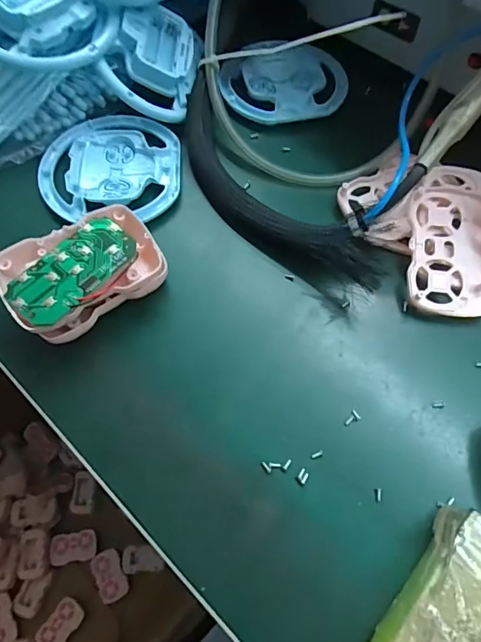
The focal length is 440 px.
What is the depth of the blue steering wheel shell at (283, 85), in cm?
36.7
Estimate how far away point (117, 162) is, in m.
0.32
